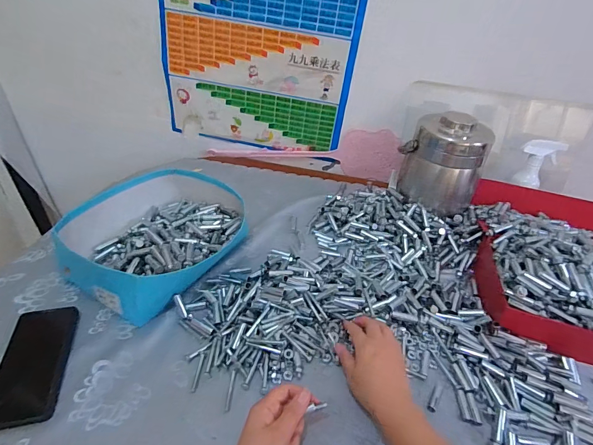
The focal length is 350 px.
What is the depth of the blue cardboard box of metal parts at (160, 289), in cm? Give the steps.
Edges: (83, 292), (216, 178)
True size ≈ 32.1 cm
Size in pixels = sqrt((216 - 83)^2 + (292 - 178)^2) = 175 px
Depth = focal length * true size / size in pixels = 350 * 32.1 / 175 = 64.2 cm
